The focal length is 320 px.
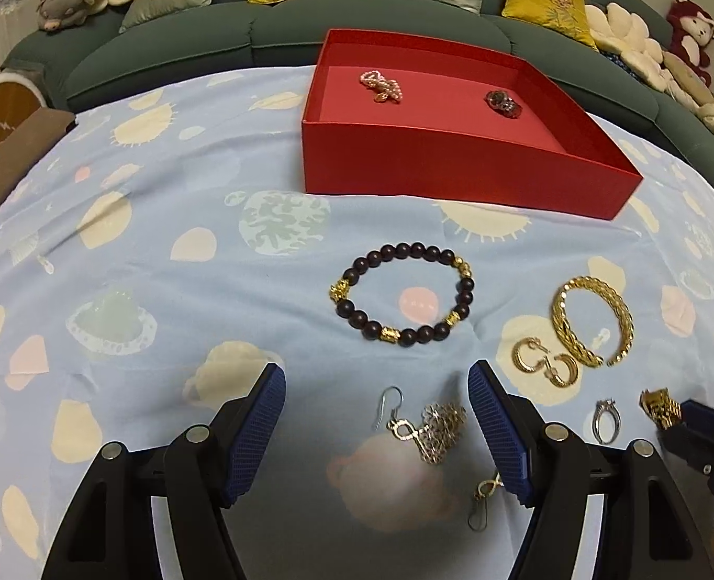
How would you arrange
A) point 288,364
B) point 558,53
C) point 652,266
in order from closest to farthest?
point 288,364 → point 652,266 → point 558,53

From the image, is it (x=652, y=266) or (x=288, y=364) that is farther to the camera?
(x=652, y=266)

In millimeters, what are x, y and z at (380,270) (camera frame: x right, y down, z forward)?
(12, -10, 162)

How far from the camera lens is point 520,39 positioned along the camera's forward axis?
2.129ft

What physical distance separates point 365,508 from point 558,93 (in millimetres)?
375

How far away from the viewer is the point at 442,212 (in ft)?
0.592

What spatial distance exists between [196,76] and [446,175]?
885 mm

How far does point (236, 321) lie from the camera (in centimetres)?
14.3

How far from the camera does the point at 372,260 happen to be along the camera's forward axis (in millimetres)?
161

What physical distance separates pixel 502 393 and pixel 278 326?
0.318ft

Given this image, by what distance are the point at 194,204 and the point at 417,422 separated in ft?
0.578

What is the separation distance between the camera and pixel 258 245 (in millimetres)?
166

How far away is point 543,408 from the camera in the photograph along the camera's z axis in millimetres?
126

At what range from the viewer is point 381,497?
106 mm

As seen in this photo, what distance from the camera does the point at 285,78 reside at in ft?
0.949

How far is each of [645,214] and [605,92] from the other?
88.9 cm

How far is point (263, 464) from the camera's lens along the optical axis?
0.111 metres

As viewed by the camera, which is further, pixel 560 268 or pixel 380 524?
pixel 560 268

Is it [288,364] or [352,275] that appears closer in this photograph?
[288,364]

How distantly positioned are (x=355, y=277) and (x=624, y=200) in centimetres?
21.4

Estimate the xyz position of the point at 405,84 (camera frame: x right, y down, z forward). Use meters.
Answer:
(0.048, -0.218, 0.292)

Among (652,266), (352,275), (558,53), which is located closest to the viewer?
(352,275)

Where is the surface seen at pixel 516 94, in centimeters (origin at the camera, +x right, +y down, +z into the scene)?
(19.6, -24.6, 31.6)
